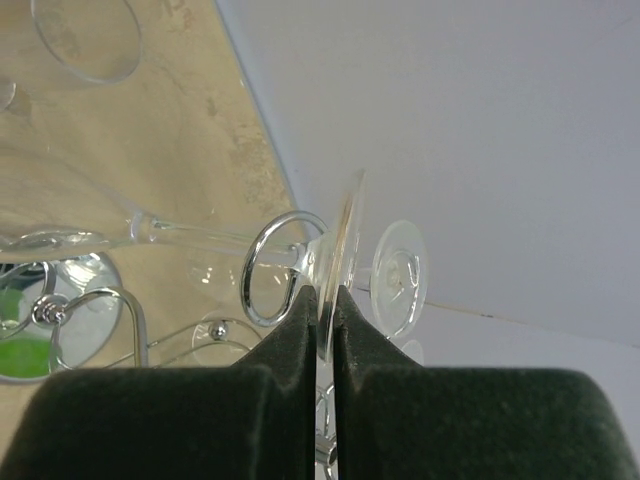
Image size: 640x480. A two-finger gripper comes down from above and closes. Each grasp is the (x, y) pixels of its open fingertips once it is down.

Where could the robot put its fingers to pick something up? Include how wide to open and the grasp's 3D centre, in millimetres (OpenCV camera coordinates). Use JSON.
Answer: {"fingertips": [[97, 64], [104, 97]], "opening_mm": 30, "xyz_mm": [-229, -166, 393]}

